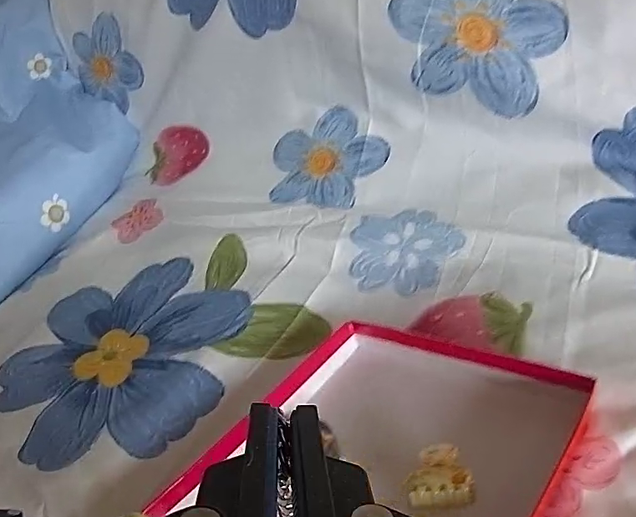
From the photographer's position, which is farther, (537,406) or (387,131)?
(387,131)

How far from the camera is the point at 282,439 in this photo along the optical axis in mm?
108

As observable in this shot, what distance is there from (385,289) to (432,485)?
0.231 metres

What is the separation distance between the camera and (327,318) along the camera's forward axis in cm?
47.2

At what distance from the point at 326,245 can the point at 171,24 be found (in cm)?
37.9

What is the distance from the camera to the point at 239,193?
0.632 meters

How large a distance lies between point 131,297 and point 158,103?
31.8 centimetres

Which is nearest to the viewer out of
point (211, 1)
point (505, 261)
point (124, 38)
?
point (505, 261)

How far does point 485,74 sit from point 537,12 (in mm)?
88

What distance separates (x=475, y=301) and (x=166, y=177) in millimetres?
479

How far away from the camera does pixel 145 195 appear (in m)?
0.704

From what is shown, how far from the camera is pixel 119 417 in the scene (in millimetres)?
408

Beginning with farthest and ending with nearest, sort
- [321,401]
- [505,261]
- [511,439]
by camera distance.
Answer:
[505,261] → [321,401] → [511,439]

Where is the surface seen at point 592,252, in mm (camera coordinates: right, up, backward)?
(244, 8, -412)

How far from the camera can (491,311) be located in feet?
1.317

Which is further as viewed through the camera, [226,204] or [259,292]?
[226,204]

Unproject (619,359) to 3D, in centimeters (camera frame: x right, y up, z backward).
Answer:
(21.6, -6.8, -31.7)

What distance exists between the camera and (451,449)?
0.285 m

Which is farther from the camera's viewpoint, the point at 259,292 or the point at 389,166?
the point at 389,166

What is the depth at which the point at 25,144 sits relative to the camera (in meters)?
0.670

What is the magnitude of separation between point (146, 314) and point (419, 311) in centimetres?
28.1

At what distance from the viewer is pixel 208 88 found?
651 mm

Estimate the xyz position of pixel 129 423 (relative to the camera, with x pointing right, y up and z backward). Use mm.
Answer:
(-158, -139, -399)
